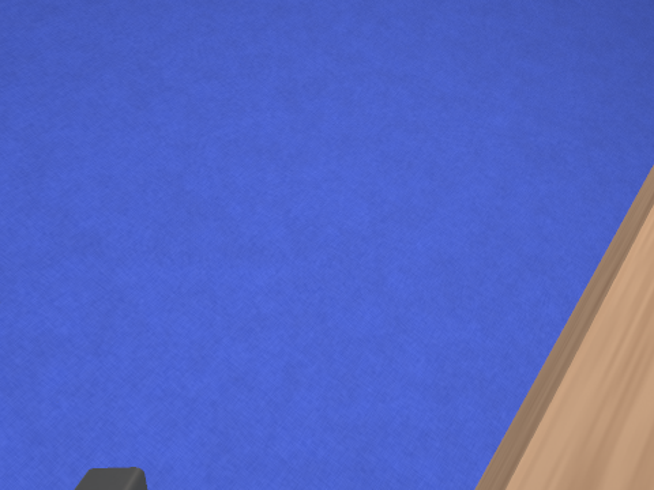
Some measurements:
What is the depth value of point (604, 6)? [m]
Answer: around 1.583 m
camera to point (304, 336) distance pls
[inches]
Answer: around 39.2 in
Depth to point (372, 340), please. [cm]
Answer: around 100.7 cm
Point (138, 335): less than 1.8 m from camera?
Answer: yes
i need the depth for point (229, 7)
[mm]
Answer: around 1375 mm
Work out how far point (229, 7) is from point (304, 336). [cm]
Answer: around 91.2 cm
